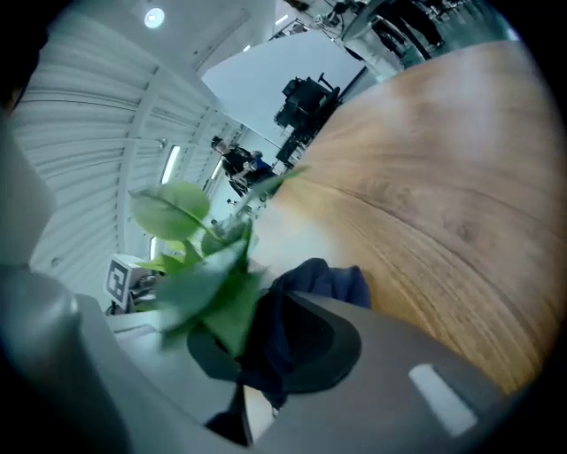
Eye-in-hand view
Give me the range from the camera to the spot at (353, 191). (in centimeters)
~20.3 cm
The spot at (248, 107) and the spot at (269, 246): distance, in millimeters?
~3472 mm
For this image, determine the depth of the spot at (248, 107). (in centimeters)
~246.0 cm
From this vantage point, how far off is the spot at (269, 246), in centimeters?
~41.8 cm
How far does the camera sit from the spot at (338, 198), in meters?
~0.232 m
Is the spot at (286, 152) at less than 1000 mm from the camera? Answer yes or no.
No
